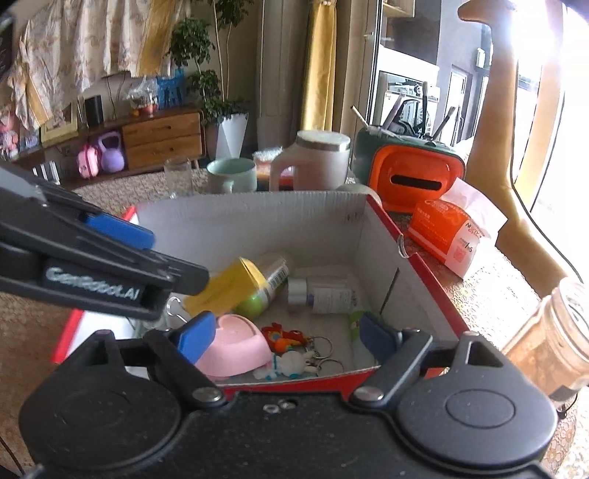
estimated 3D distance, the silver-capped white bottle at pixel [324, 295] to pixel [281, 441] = 24 centimetres.
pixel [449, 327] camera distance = 16 centimetres.
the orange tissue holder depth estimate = 41 centimetres.
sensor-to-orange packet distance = 34 centimetres.
